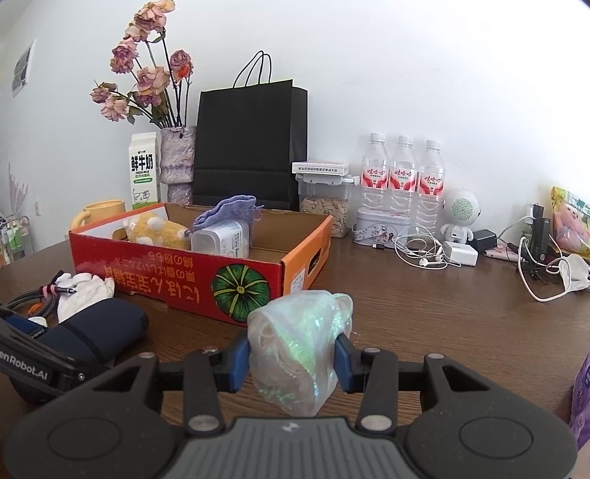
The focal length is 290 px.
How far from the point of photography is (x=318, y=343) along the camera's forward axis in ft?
0.39

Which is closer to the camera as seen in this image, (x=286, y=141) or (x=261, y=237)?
(x=261, y=237)

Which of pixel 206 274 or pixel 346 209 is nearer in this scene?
pixel 206 274

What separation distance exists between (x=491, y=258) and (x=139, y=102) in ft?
3.10

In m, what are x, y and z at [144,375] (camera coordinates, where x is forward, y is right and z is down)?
(0.070, -0.044, 0.038)

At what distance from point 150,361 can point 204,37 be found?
90.8cm

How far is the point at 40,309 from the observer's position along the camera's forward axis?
0.23 m

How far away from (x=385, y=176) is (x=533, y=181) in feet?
1.23

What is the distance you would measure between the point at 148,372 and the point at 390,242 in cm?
51.8

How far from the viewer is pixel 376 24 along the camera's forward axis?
0.55 meters

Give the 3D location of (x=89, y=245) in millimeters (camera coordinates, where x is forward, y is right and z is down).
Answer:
(309, -263, 2)

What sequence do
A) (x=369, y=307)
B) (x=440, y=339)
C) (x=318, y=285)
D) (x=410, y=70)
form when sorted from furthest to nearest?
(x=410, y=70) > (x=318, y=285) > (x=369, y=307) > (x=440, y=339)

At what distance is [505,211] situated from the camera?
0.56 meters

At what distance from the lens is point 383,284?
0.38 m

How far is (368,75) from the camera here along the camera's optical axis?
592 millimetres

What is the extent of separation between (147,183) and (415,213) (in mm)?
639

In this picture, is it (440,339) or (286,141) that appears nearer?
(440,339)

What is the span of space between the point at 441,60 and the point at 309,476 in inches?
29.53

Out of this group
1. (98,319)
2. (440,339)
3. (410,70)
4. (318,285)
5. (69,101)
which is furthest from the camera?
(69,101)

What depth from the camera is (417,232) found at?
0.58 metres

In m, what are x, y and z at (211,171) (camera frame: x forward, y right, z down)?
(0.658, -0.193, -0.161)

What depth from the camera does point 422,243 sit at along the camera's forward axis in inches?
22.00

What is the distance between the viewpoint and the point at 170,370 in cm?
8.3
